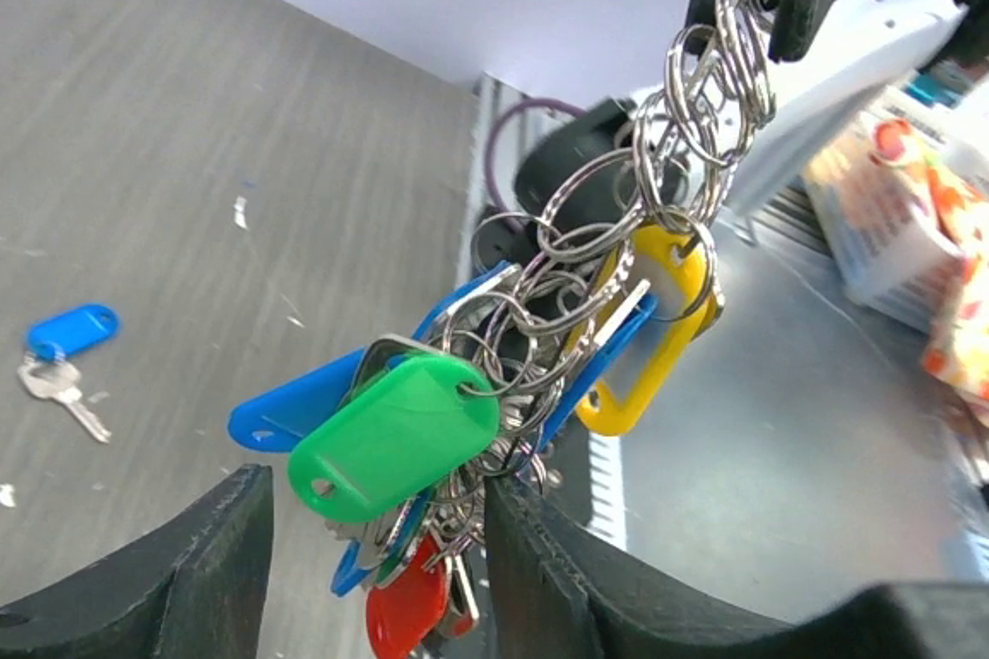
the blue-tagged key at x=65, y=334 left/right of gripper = Left.
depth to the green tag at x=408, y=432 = 13.2 cm.
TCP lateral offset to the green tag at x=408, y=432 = Right by 0.6 cm.
